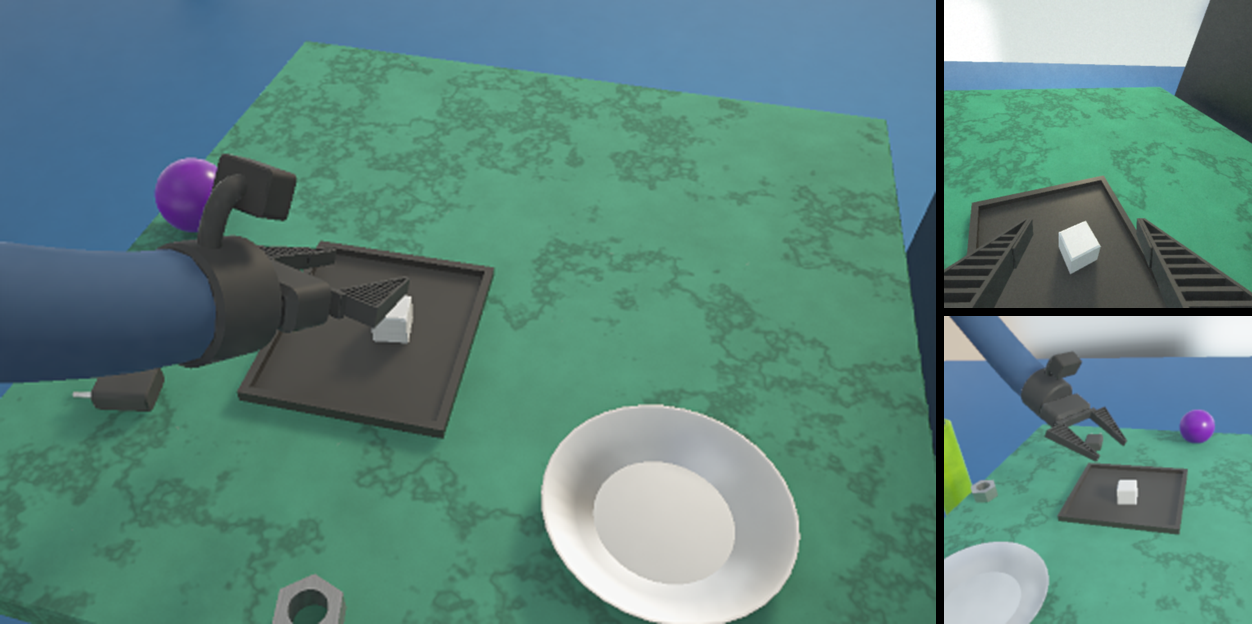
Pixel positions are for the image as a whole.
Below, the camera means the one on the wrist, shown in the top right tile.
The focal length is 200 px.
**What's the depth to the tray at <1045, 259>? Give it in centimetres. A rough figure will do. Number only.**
18

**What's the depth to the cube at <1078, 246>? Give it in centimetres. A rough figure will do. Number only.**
17

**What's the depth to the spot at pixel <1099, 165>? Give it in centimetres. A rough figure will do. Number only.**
30

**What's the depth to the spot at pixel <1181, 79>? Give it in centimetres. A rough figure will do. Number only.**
67

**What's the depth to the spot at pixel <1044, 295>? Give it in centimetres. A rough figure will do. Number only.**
16

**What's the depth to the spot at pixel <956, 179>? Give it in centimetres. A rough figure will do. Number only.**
25

